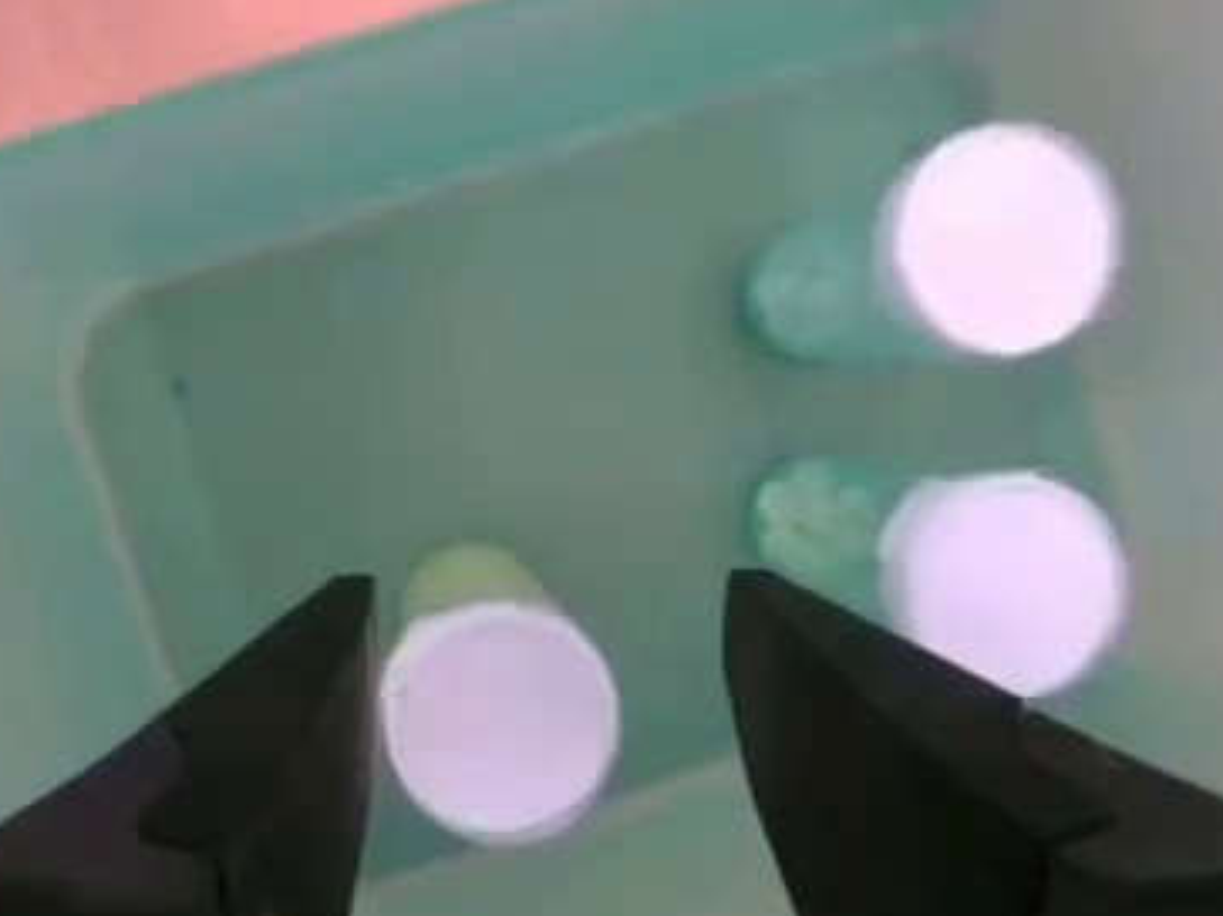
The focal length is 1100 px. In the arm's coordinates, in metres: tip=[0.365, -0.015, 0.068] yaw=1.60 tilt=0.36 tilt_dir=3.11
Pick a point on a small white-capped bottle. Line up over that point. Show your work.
Small white-capped bottle: at (503, 718)
Spot straight below the gripper: (561, 630)
Error right in the picture ≈ -0.006 m
Error up in the picture ≈ -0.007 m
Picture right, in the arm's axes = (cos(yaw), sin(yaw)) = (cos(1.60), sin(1.60)) = (-0.029, 1.000)
Picture up, in the arm's axes = (-sin(yaw), cos(yaw)) = (-1.000, -0.029)
Move = error right × picture right + error up × picture up = -0.006 × (-0.029, 1.000) + (-0.007) × (-1.000, -0.029) = (0.007, -0.006) m
Goal = tip + move = (0.365, -0.015) + (0.007, -0.006) = (0.372, -0.021) m
Distance to move = √(0.007² + (-0.006)²) = 0.009 m
Lined up before the move (within 0.02 m)? 0.009 < 0.02, so yes
